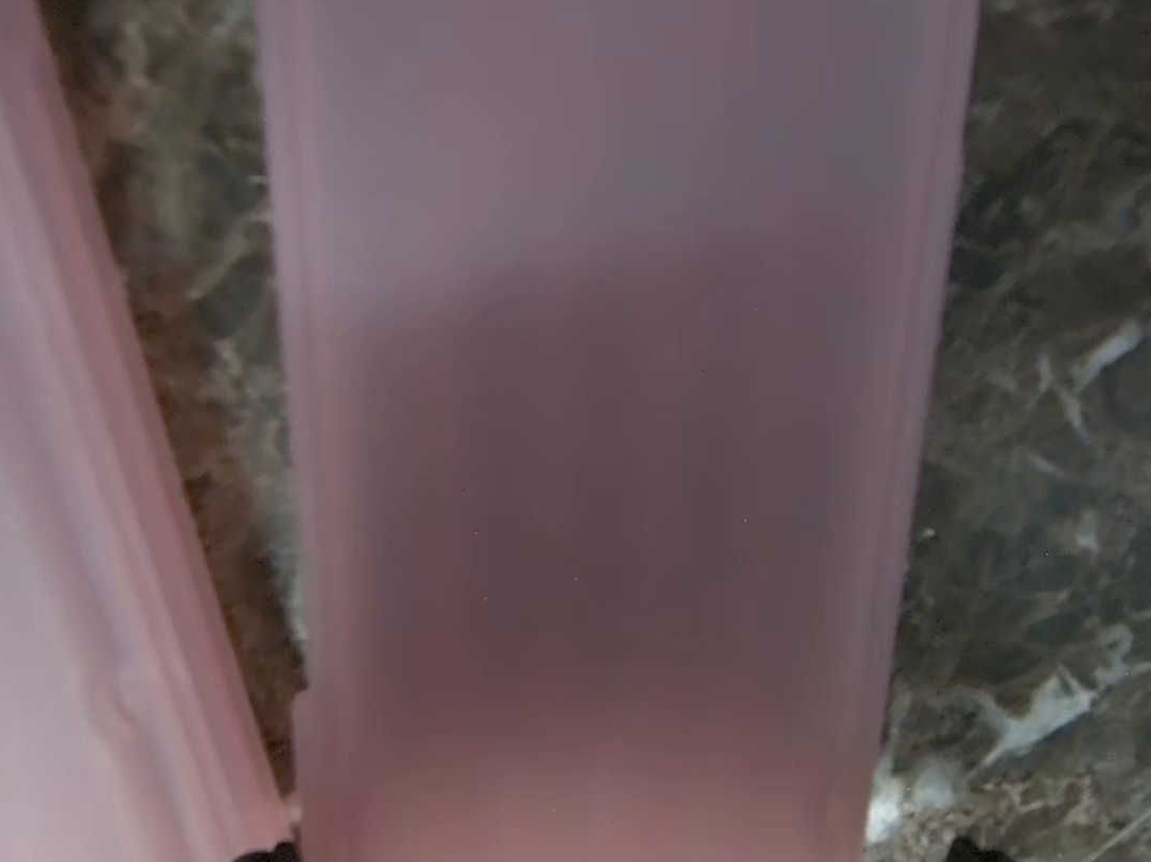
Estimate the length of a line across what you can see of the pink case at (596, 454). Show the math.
Actual size ≈ 8.9 cm
Edges: (295, 454), (916, 454)
Apparent size = 916 - 295 = 621 px
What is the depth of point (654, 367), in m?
0.10
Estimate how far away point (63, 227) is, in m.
0.09
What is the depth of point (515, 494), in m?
0.10
